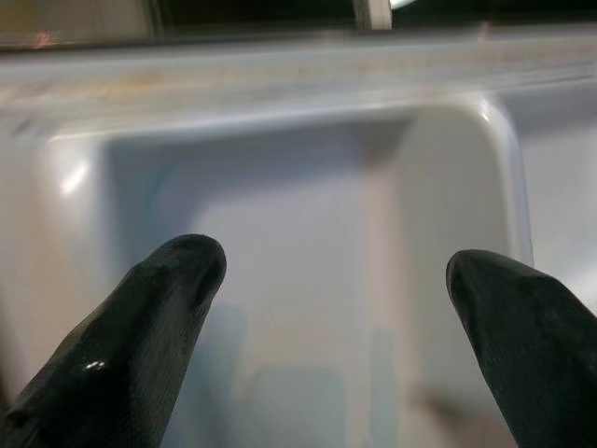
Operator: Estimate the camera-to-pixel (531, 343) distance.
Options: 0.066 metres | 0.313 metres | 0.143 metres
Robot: 0.066 metres
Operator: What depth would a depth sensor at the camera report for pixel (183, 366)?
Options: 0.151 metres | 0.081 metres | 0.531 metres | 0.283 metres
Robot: 0.081 metres
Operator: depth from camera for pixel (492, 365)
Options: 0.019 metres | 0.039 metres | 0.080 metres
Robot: 0.080 metres
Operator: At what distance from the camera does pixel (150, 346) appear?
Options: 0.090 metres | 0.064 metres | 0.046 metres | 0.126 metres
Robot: 0.064 metres
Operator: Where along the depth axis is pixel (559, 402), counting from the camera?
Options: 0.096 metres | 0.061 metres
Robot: 0.061 metres
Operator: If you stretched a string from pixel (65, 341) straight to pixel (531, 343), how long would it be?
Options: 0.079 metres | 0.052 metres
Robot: 0.079 metres
